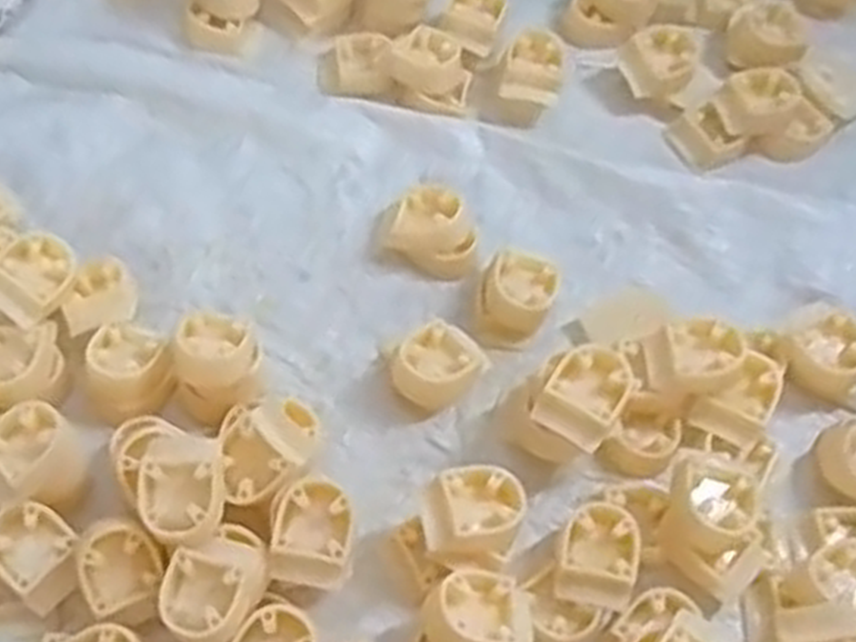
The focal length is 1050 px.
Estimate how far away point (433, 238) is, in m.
0.742
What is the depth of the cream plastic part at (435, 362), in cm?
70.7
